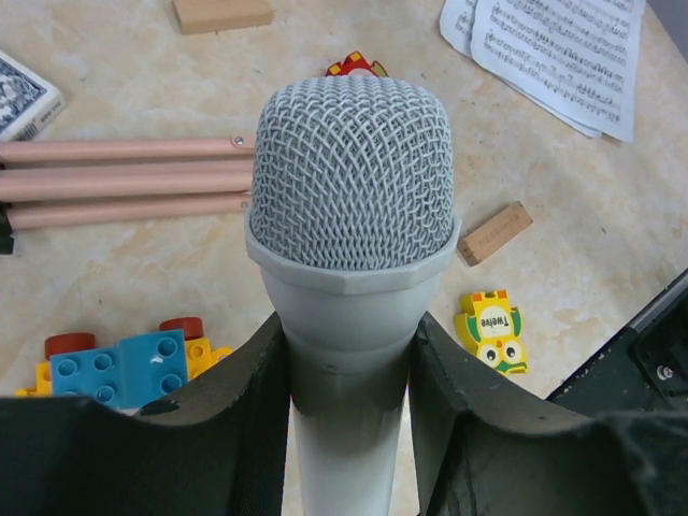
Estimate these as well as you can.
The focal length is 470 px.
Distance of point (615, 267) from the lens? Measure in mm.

453 mm.

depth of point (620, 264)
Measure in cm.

45.5 cm.

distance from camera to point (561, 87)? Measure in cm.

48.9 cm.

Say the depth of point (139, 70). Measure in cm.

35.4 cm.

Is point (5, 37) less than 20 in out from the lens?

Yes.

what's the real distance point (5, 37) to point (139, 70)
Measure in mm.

88 mm.

